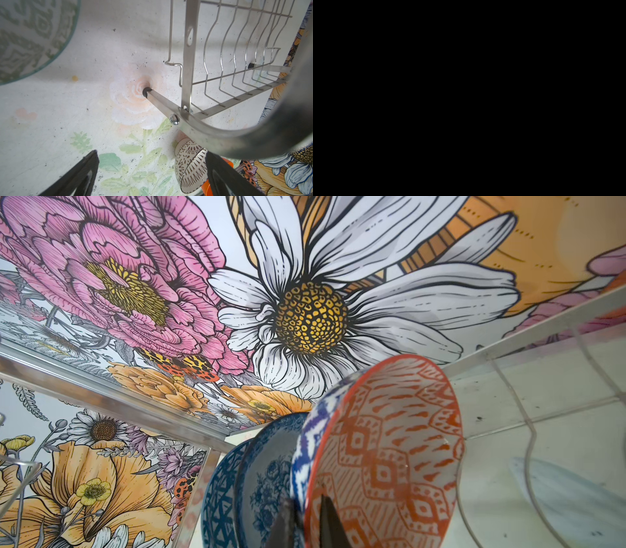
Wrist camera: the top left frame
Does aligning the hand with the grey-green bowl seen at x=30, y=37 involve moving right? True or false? false
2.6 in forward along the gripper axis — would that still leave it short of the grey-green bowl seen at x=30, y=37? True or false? false
